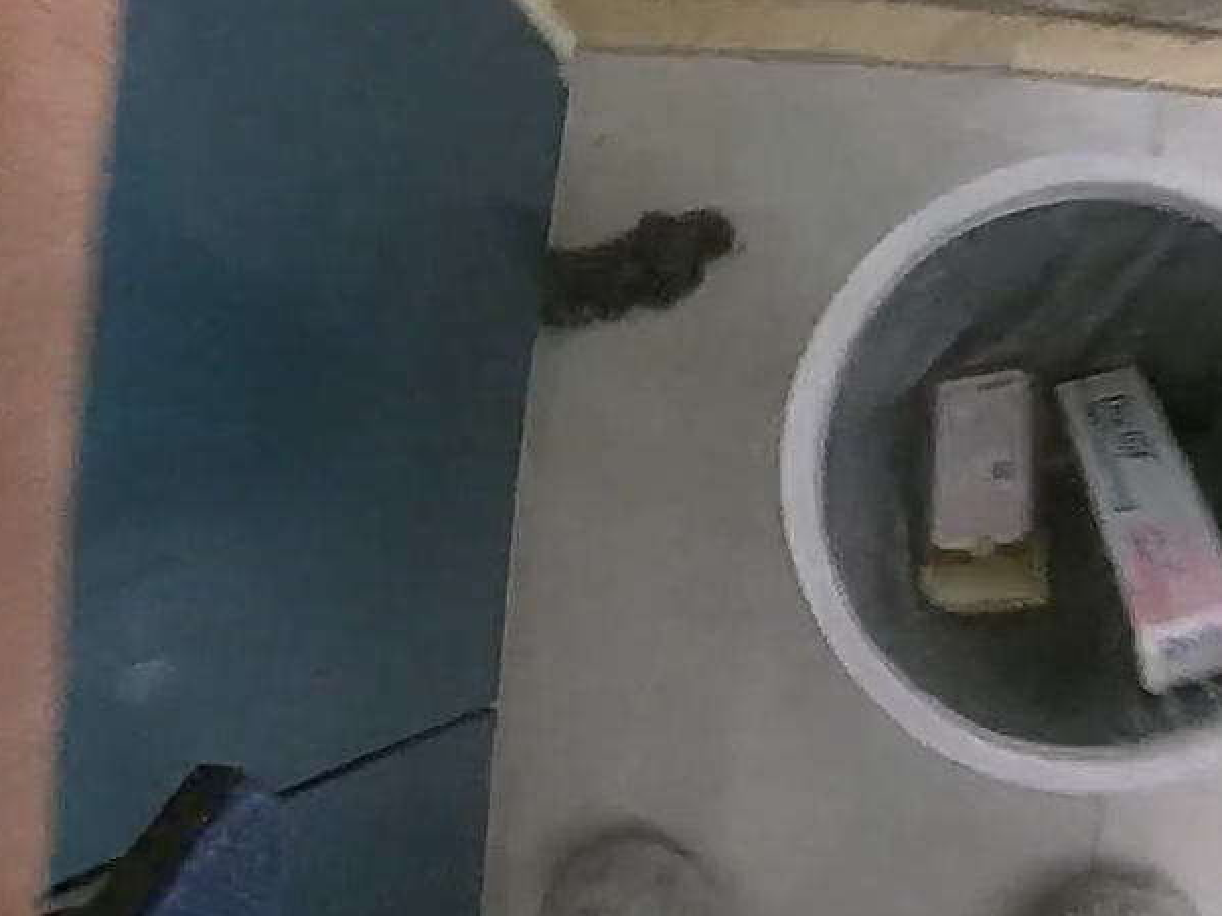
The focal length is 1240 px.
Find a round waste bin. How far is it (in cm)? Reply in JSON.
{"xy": [1062, 272], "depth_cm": 58.4}
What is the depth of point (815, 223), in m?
0.763
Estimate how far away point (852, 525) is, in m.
0.542
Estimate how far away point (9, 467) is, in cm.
20.6
